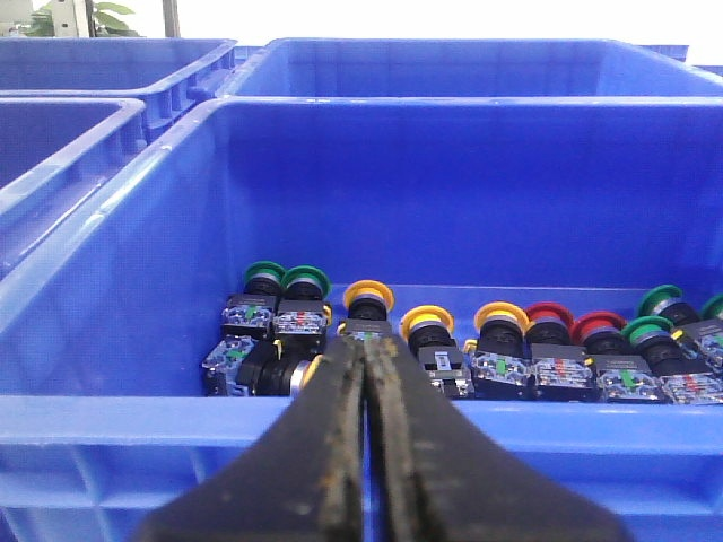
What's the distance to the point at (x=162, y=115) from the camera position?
456 millimetres.
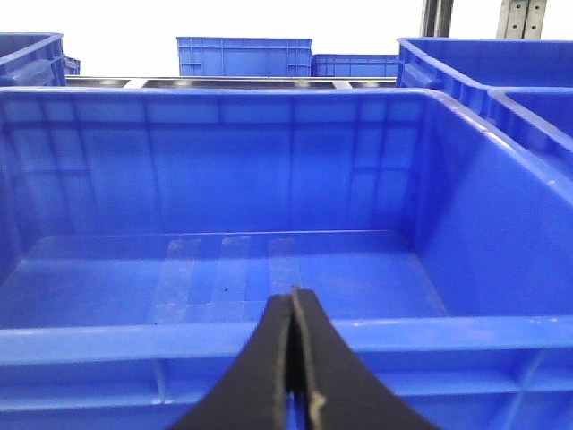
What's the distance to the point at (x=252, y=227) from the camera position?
488 millimetres.
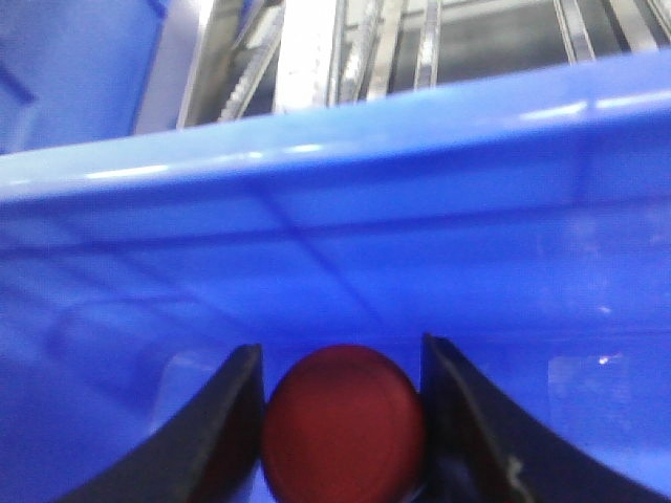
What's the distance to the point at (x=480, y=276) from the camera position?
167 millimetres.
